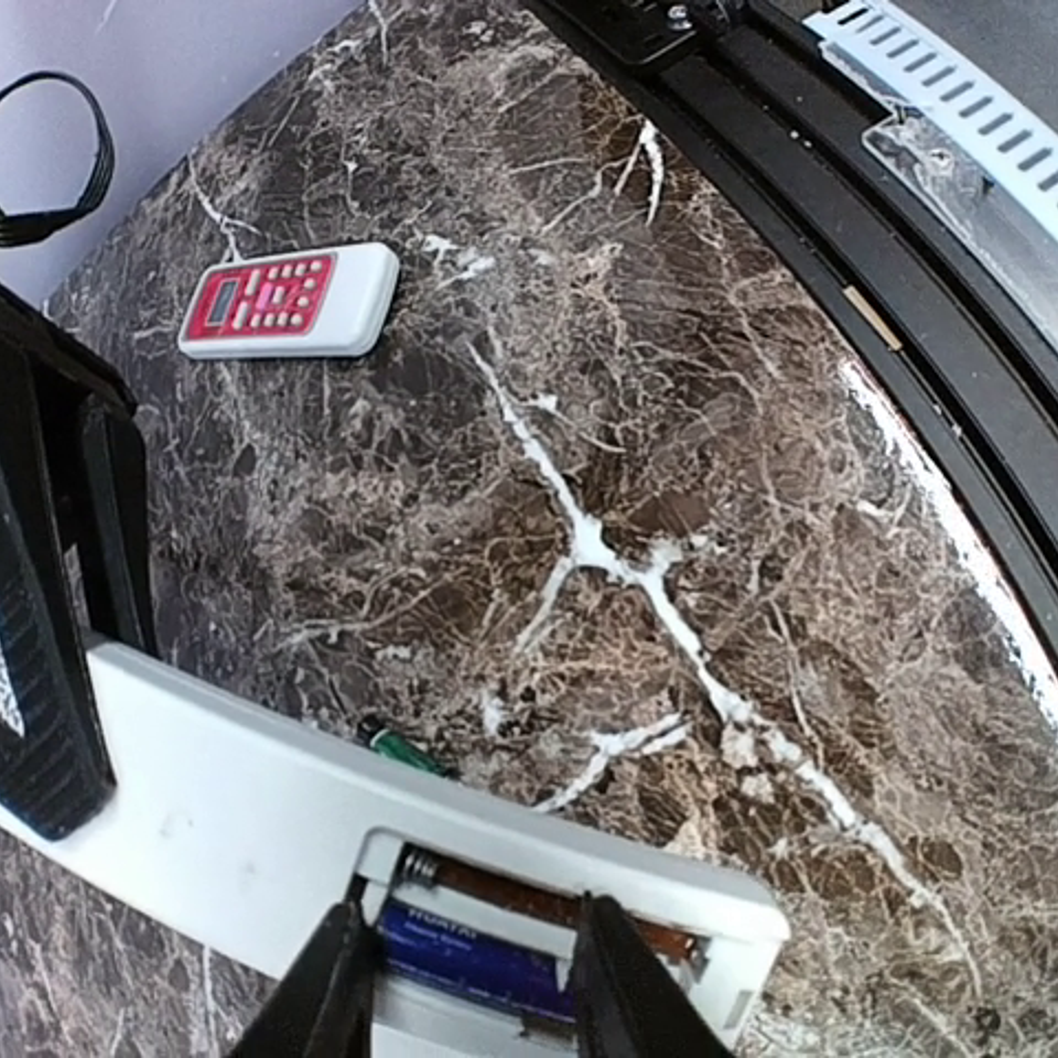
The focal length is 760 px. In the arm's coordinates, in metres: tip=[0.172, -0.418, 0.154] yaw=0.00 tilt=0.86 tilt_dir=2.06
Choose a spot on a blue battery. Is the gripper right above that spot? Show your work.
Blue battery: pixel (439, 953)
Going straight down, the gripper lands at: (475, 932)
Offset right in the image ≈ -0.004 m
Offset up in the image ≈ -0.003 m
Image right, in the arm's axes = (cos(yaw), sin(yaw)) = (cos(0.00), sin(0.00)) = (1.000, 0.000)
Image up, in the arm's axes = (-sin(yaw), cos(yaw)) = (0.000, 1.000)
Move = offset right · image right + offset up · image up = -0.004 · (1.000, 0.000) + (-0.003) · (0.000, 1.000) = (-0.004, -0.003) m
Target = tip + move = (0.172, -0.418) + (-0.004, -0.003) = (0.168, -0.421) m
Length of the move = √((-0.004)² + (-0.003)²) = 0.005 m
Lined up (within 0.02 m)? 0.005 < 0.02, so yes
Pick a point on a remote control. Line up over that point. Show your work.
Remote control: pixel (311, 303)
Going straight down, the gripper lands at: (475, 932)
Offset right in the image ≈ -0.146 m
Offset up in the image ≈ 0.227 m
Image right, in the arm's axes = (cos(yaw), sin(yaw)) = (cos(0.00), sin(0.00)) = (1.000, 0.000)
Image up, in the arm's axes = (-sin(yaw), cos(yaw)) = (0.000, 1.000)
Move = offset right · image right + offset up · image up = -0.146 · (1.000, 0.000) + 0.227 · (0.000, 1.000) = (-0.146, 0.227) m
Target = tip + move = (0.172, -0.418) + (-0.146, 0.227) = (0.026, -0.191) m
Length of the move = √((-0.146)² + 0.227²) = 0.270 m
Lined up before moving (within 0.02 m)? 0.270 ≥ 0.02, so no
